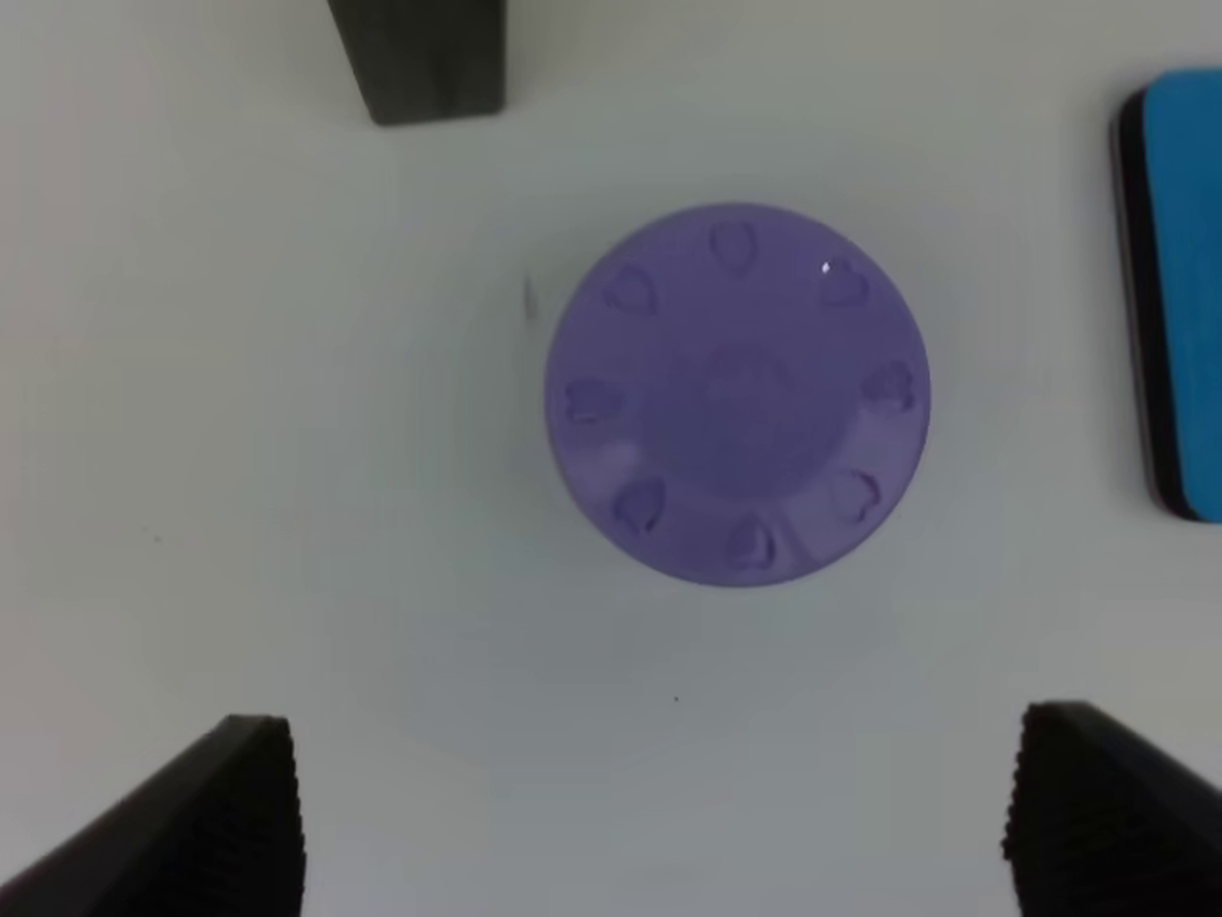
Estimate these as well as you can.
Prompt: Let's figure out how wide the purple-lidded tub is. Roughly is fine.
Response: Looks like 75mm.

Prompt: What's the camera depth reading for the purple-lidded tub? Roughly is fine.
Response: Estimated at 222mm.

